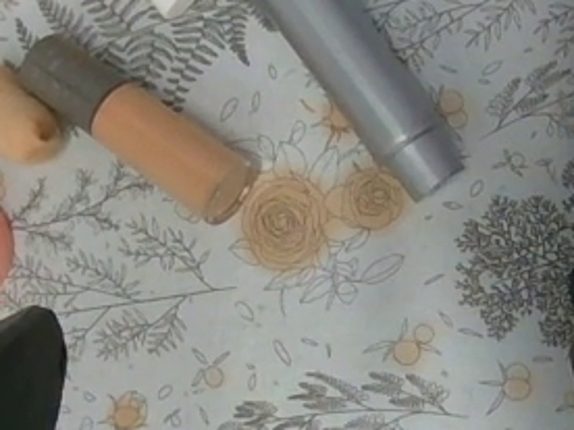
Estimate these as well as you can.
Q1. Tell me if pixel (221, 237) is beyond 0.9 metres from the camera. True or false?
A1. False.

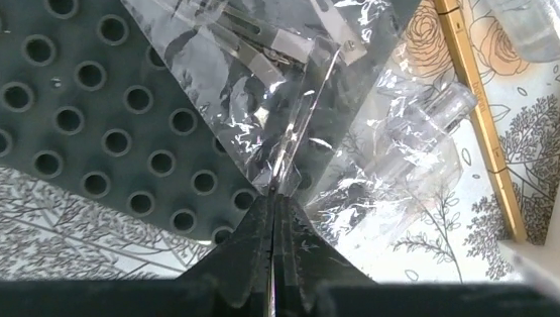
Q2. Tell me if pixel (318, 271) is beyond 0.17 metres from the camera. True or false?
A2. False.

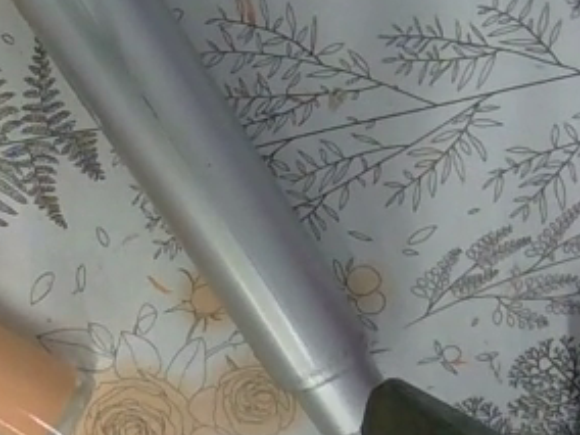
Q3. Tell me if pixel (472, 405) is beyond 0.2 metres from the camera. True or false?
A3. True.

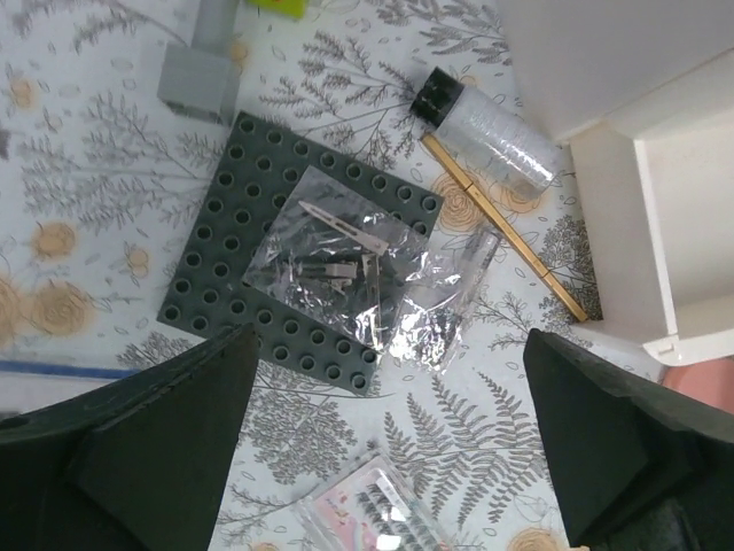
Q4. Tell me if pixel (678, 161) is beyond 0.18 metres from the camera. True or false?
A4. True.

